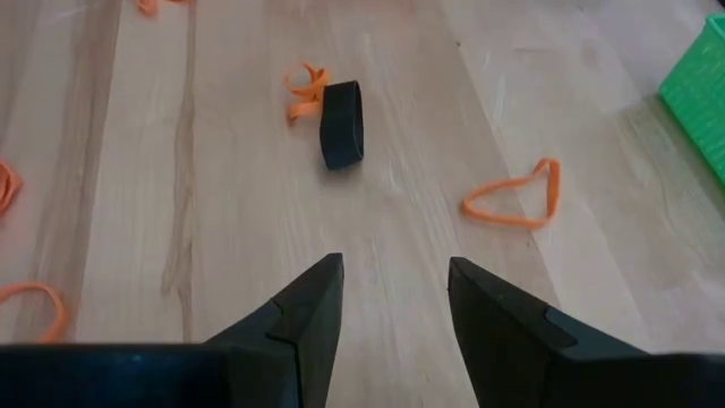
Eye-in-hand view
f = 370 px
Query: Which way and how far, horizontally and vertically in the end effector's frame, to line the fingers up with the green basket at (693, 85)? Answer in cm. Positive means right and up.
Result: [+22.0, +4.5]
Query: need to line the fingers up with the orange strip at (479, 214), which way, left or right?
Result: right
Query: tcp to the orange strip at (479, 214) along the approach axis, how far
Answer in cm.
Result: 10.2
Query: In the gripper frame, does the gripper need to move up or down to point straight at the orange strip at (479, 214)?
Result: down
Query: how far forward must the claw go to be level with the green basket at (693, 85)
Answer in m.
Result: 0.174
